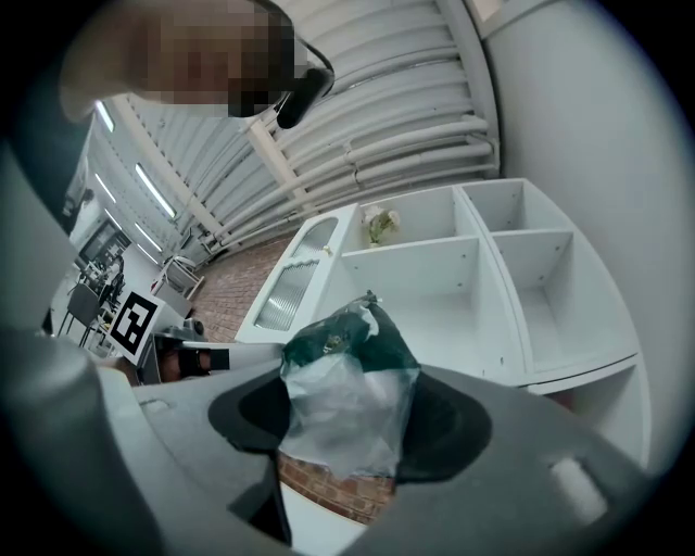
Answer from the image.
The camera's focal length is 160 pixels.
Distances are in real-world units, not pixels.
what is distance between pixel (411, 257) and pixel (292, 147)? 6.2 ft
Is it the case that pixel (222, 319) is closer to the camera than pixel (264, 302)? no
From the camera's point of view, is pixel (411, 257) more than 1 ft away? yes
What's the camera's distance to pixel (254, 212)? 5.9 ft
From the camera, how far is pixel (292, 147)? 4.9 ft
